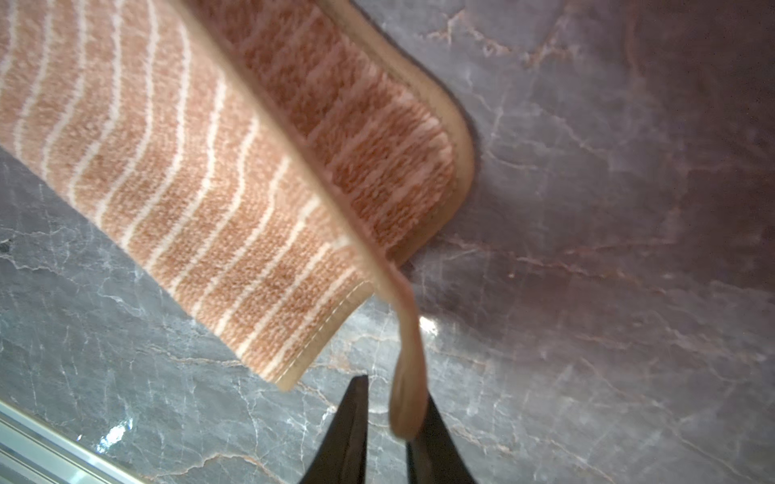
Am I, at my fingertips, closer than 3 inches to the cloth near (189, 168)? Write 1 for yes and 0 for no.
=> 0
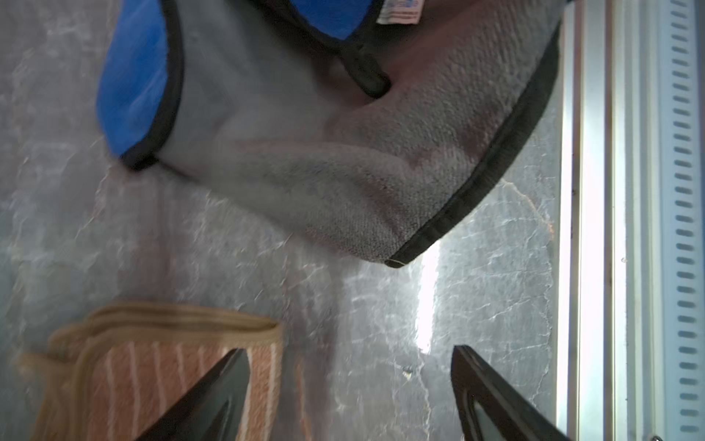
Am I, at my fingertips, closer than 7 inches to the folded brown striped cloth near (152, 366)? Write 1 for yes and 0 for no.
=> 1
